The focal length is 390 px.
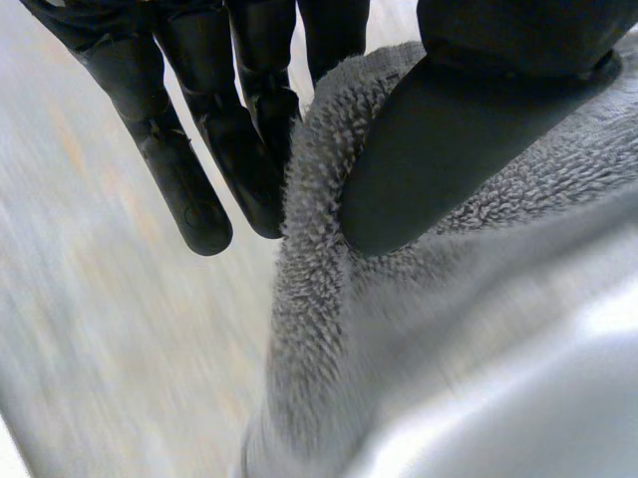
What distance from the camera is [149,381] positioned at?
0.542 metres

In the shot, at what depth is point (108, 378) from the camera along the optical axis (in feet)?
1.757

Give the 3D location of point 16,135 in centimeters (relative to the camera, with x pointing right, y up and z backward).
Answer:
(-43.4, 15.2, -55.4)

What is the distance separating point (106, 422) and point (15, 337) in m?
0.169

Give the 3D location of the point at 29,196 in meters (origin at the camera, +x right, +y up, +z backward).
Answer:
(-0.410, 0.065, -0.547)

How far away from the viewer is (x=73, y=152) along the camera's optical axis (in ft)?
1.842

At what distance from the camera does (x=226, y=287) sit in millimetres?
567

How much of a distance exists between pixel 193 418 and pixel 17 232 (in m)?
0.358

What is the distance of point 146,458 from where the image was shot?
20.98 inches

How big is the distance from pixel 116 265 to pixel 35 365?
169mm

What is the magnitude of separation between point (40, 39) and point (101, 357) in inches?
18.74

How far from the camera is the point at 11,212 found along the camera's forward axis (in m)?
0.542

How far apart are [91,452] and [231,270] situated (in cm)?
30.8

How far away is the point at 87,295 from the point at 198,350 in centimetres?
17.3

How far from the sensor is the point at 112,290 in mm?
547

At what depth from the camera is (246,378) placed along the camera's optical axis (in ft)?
1.835

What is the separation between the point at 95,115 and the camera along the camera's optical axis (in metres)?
0.570

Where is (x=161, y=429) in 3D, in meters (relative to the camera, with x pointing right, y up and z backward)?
(-0.219, -0.261, -0.539)
